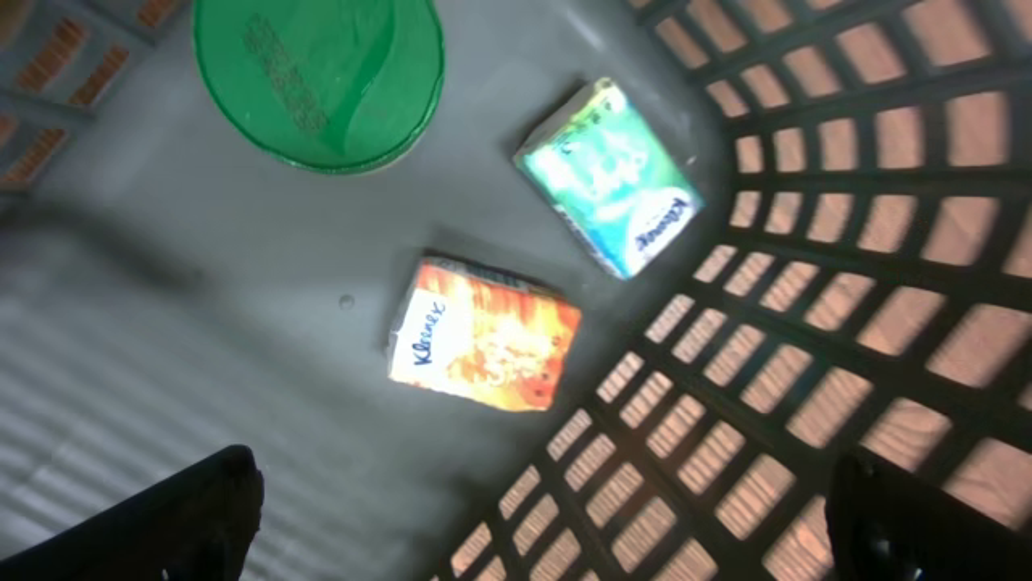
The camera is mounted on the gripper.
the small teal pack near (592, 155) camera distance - 0.217 meters.
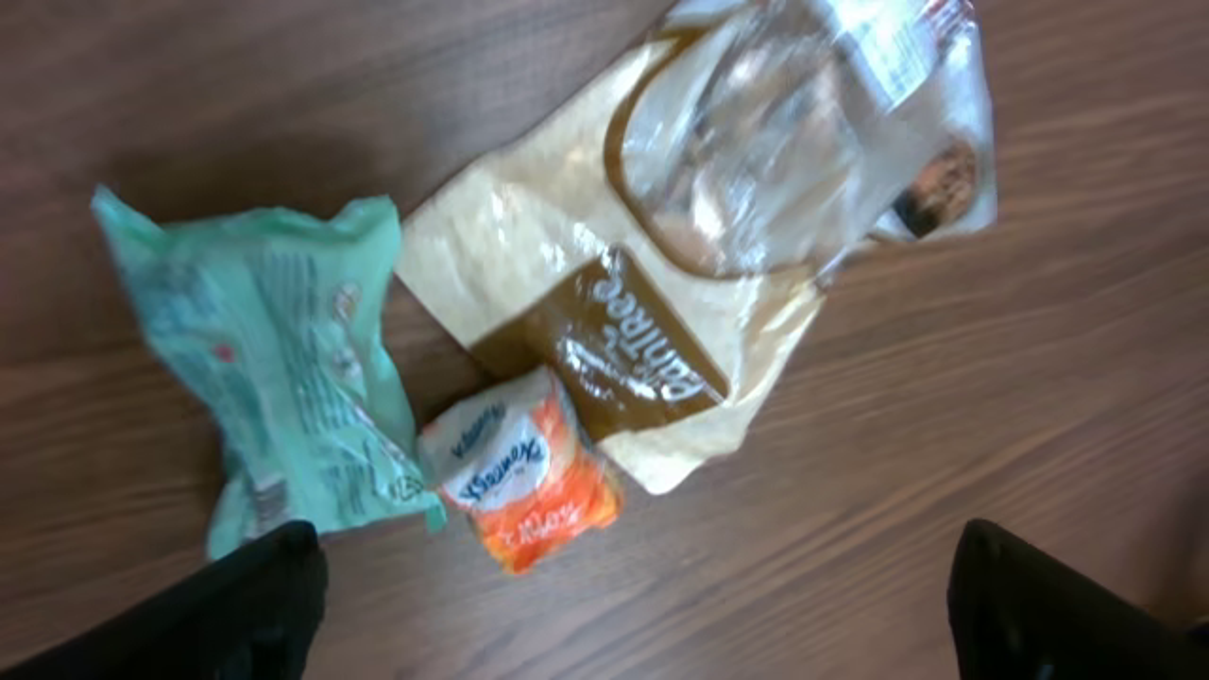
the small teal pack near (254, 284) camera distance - 0.169 meters.
